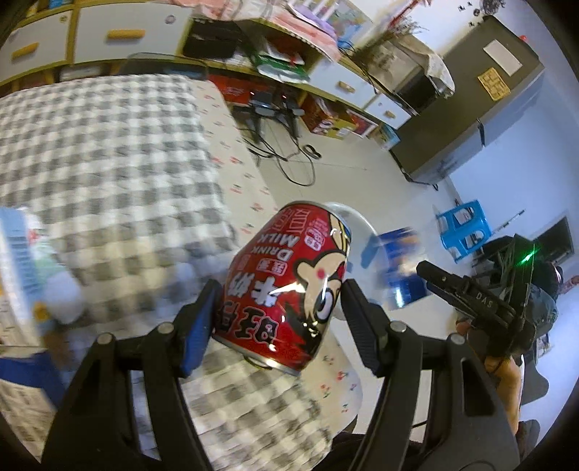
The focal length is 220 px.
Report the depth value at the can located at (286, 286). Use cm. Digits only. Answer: 8.8
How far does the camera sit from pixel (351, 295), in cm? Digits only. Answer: 9.4
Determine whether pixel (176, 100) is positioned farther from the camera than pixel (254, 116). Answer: no
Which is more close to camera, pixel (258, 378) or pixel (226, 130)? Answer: pixel (258, 378)
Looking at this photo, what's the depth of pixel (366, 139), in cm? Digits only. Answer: 144.6
